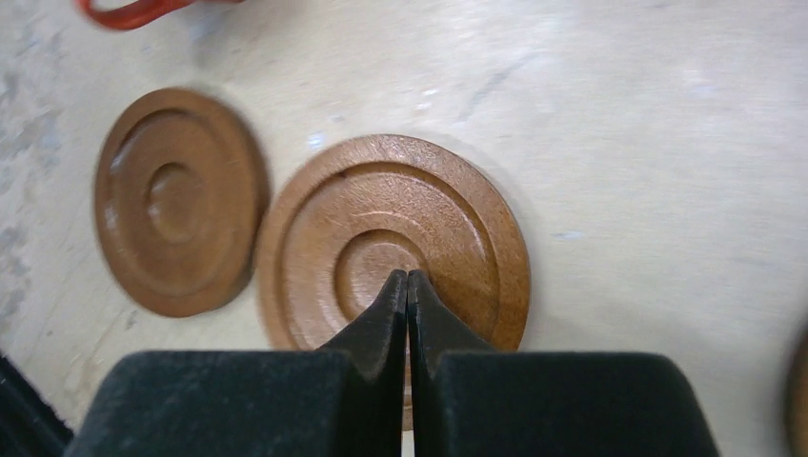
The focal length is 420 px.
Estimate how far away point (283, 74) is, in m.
0.182
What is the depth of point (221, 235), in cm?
18.9
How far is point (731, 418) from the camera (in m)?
0.125
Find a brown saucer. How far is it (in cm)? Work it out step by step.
Pixel: (180, 173)
Opposite edges: (151, 309), (204, 96)
Apparent size = sqrt((204 - 151)^2 + (309 - 96)^2) = 219 px
Physical size: about 10.8 cm
Distance = focal length * physical size / apparent size = 420 * 10.8 / 219 = 20.7 cm
